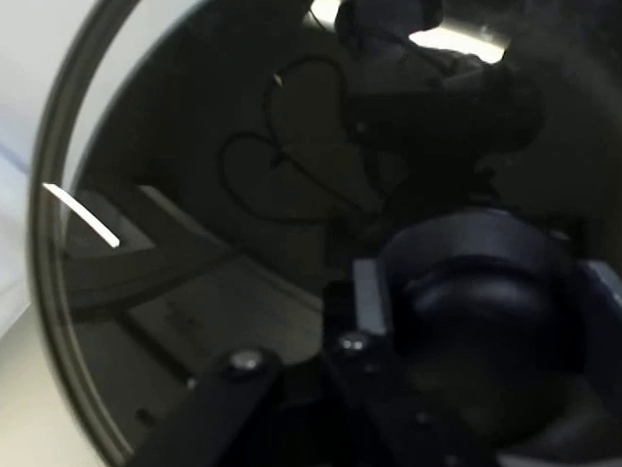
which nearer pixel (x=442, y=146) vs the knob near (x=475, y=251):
The knob near (x=475, y=251).
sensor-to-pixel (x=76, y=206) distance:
0.217 m.
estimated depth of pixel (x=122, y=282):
0.220 m.
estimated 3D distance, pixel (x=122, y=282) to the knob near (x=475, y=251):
0.115 m.
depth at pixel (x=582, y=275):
0.161 m.
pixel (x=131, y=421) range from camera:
0.226 m.
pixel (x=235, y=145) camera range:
0.211 m.
